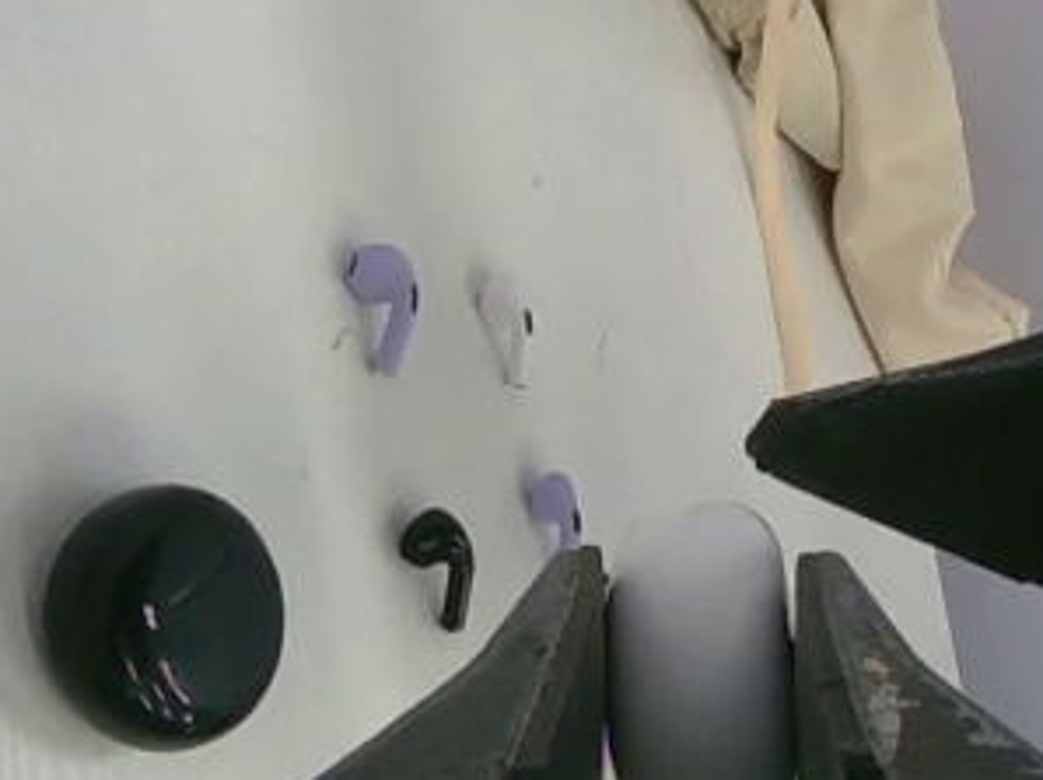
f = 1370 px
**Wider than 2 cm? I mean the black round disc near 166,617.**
yes

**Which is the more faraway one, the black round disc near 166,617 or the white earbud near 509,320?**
the white earbud

